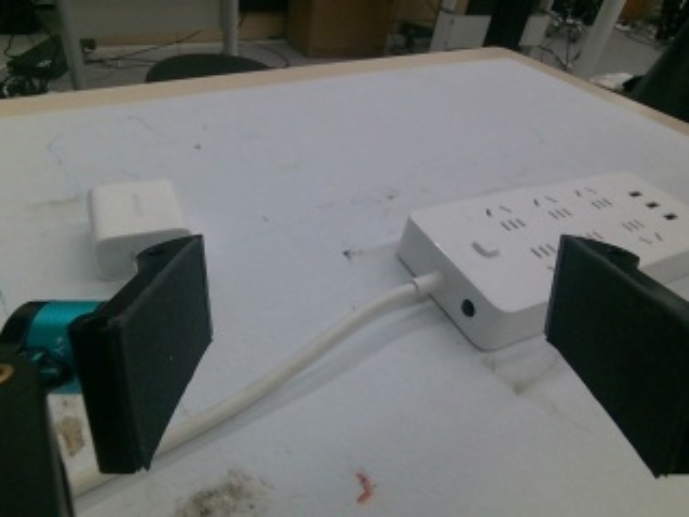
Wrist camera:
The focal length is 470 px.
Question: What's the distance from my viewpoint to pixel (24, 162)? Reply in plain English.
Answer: From where the picture was taken, pixel (24, 162) is about 30.4 cm away.

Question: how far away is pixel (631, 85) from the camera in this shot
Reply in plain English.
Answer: From the viewpoint of this photo, pixel (631, 85) is 210.6 cm away.

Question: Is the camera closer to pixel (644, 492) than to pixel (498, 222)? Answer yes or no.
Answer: Yes

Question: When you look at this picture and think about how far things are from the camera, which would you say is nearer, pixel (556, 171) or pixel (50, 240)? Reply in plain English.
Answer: Between pixel (556, 171) and pixel (50, 240), the lens is nearest to pixel (50, 240).

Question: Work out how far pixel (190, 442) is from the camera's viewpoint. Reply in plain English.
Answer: In camera coordinates, pixel (190, 442) has a depth of 18.0 cm.

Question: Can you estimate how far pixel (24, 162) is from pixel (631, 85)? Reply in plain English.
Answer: The Euclidean distance from pixel (631, 85) to pixel (24, 162) measures 245.5 cm.

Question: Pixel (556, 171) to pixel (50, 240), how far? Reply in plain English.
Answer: Between pixel (556, 171) and pixel (50, 240), the distance is 38.9 cm.

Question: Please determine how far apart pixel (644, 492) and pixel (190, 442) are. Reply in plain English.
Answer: The straight-line distance between pixel (644, 492) and pixel (190, 442) is 18.7 cm.

